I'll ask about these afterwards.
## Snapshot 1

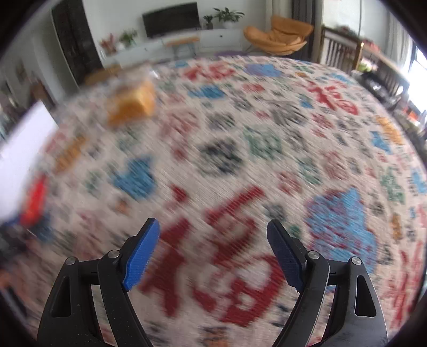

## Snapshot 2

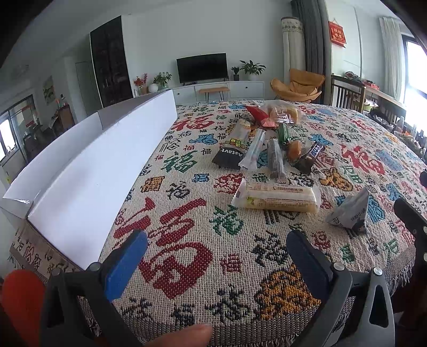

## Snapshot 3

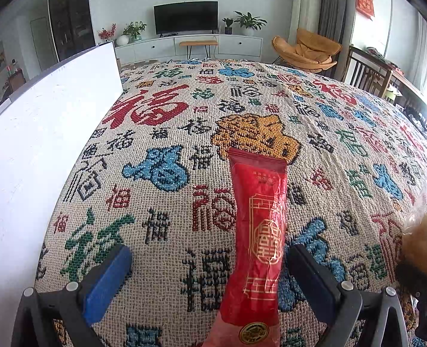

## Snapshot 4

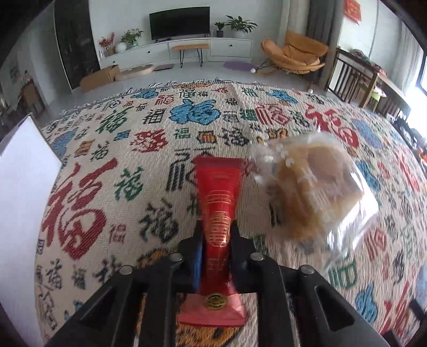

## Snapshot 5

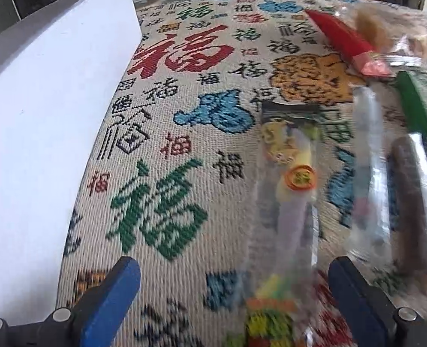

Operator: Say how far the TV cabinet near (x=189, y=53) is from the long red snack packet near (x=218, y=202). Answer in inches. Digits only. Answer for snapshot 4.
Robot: 97
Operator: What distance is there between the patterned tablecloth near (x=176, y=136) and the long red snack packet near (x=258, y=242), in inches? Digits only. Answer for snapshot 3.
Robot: 5
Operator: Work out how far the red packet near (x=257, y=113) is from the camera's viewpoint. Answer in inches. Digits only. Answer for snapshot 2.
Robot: 15
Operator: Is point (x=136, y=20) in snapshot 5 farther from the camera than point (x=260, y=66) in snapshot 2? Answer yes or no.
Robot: No
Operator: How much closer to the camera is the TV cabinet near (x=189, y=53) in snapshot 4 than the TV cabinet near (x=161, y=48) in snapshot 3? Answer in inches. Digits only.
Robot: 13
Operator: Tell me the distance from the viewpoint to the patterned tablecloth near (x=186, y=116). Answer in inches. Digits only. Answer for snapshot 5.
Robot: 8
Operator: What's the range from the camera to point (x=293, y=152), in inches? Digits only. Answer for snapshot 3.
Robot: 7
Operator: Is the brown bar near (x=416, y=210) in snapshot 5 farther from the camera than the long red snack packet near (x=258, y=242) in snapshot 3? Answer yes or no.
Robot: Yes
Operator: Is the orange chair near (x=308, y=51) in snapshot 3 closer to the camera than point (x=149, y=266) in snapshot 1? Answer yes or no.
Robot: No
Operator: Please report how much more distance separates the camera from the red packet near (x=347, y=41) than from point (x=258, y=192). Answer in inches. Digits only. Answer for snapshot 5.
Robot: 3
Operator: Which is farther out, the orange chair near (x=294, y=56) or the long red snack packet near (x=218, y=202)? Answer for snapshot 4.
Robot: orange chair
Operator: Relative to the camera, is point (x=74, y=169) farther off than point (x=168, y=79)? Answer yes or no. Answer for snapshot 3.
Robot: No
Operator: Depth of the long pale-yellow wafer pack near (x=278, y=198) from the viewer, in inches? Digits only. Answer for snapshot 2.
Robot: 7
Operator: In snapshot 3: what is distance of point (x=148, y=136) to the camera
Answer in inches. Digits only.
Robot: 7
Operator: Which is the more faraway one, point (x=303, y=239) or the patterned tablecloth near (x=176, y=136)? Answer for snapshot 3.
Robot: patterned tablecloth near (x=176, y=136)
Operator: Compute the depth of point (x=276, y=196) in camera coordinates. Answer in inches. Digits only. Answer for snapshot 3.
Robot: 4
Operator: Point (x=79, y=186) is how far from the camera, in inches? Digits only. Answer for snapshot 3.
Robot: 6
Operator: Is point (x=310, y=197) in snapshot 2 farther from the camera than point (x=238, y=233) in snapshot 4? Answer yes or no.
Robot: Yes
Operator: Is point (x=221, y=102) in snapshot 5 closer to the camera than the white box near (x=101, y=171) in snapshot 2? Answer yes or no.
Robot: No
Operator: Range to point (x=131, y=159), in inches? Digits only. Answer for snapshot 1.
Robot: 7
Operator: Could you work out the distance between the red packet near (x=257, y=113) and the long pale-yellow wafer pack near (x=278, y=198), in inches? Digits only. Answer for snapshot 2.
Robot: 11
